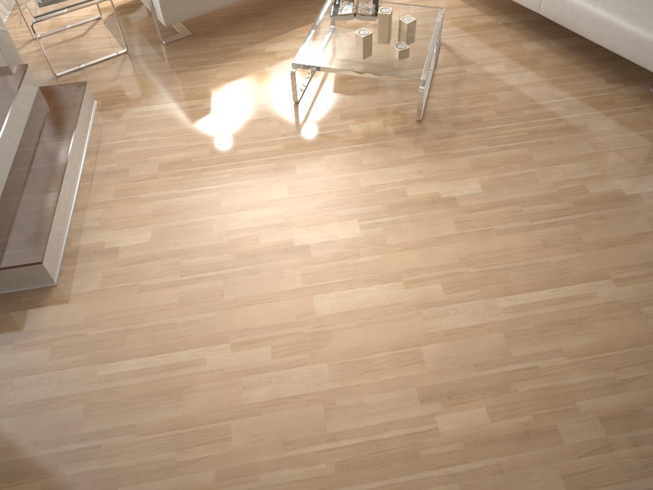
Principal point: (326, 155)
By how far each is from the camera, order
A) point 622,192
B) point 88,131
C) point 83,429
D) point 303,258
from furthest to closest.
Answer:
1. point 88,131
2. point 622,192
3. point 303,258
4. point 83,429

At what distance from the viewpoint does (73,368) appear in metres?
2.02

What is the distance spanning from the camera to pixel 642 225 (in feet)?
7.81

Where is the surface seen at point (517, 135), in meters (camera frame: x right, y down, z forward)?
(0.96, -0.10, 2.82)

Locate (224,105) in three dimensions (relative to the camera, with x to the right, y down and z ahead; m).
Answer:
(-0.56, -0.28, 3.08)

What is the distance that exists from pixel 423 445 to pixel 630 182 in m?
1.55

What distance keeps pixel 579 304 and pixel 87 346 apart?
1.86m

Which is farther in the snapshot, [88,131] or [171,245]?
[88,131]

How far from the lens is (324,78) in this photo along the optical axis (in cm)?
322

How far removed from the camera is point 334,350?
2030mm

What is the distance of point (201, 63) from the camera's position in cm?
338

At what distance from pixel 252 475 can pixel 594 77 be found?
2.65 metres

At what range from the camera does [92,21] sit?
3.79 meters

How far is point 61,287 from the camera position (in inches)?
89.3

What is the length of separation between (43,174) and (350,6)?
184 cm

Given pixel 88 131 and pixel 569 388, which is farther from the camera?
pixel 88 131

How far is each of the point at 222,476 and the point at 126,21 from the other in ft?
9.74

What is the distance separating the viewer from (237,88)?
10.5 ft

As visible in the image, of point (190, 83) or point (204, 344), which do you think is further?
point (190, 83)

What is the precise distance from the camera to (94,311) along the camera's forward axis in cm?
218

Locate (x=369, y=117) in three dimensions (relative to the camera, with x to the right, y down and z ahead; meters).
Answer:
(0.23, -0.20, 2.96)

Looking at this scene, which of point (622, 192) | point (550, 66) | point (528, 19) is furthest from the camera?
point (528, 19)

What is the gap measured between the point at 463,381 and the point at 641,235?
1046mm
